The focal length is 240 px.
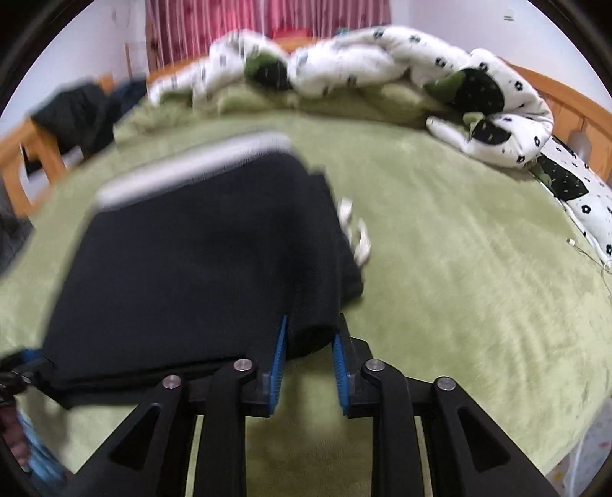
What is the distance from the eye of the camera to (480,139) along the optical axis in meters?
0.361

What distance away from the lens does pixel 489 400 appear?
0.112 m

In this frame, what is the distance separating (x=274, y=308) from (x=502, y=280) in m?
0.224

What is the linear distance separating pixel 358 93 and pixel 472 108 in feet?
0.968

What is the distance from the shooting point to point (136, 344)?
0.395 ft

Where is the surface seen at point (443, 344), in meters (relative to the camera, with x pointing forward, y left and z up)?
(0.149, -0.100, -0.064)

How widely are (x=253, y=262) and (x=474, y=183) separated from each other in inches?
14.89

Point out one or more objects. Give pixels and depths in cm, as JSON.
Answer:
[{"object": "crumpled white spotted quilt", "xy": [383, 65], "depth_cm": 39.3}]

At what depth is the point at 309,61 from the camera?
0.420 m

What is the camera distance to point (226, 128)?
1.680 feet

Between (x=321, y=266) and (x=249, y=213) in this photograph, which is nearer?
(x=321, y=266)

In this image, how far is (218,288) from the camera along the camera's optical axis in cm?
15.4

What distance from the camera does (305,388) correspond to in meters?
0.137

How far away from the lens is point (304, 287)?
128mm

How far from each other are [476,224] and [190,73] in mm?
862

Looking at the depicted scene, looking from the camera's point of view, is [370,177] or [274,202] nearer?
[274,202]

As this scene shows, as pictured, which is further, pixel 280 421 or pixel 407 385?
pixel 280 421

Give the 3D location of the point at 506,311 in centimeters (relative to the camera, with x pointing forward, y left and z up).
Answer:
(15.8, -18.3, -4.8)
